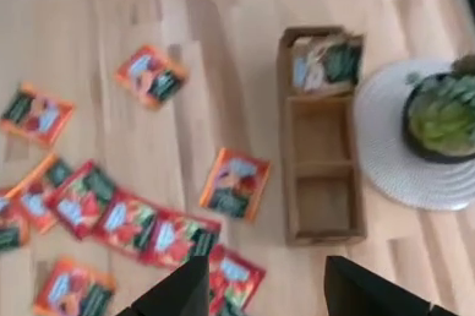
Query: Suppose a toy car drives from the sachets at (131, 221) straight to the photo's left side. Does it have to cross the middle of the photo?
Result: no
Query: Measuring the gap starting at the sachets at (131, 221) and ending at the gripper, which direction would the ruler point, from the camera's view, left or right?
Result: right
